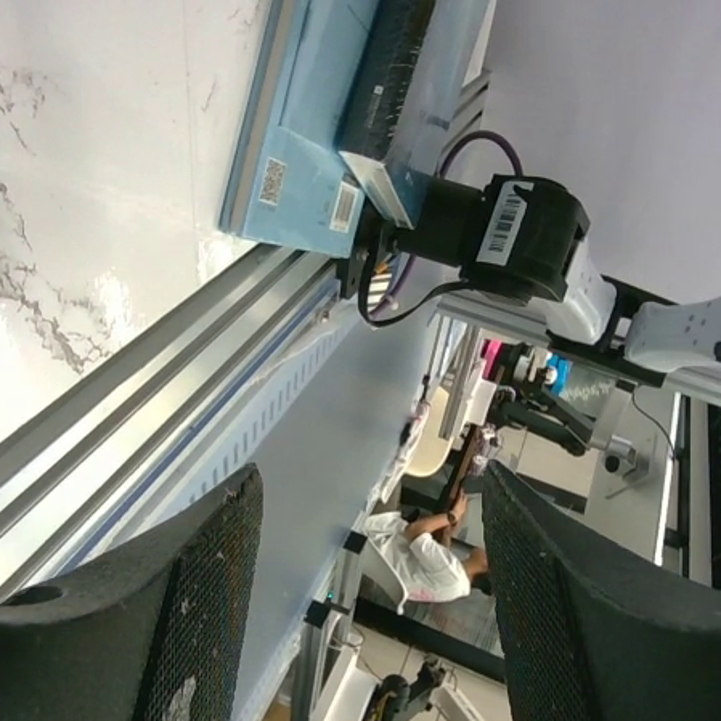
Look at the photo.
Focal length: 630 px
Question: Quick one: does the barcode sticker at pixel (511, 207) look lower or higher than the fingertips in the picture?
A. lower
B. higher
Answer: B. higher

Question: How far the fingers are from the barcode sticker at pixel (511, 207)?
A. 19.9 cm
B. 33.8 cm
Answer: B. 33.8 cm

